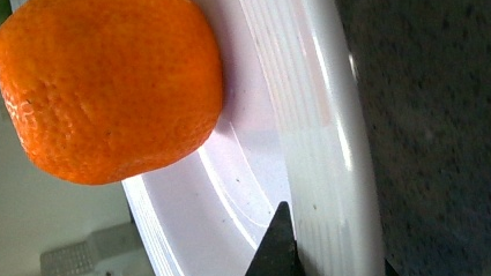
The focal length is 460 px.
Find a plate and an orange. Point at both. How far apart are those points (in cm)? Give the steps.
Plate: pixel (297, 61), depth ~ 6.2 cm
Orange: pixel (103, 75), depth ~ 12.4 cm
Gap in the image plane ~ 4.8 cm
Depth gap = 12.4 - 6.2 = 6.2 cm
Total distance = sqrt(gap in the image plane**2 + depth gap**2) = sqrt(4.8**2 + 6.2**2) = 7.8 cm
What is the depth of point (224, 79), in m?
0.158
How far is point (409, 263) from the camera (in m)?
0.181
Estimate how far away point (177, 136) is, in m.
0.142
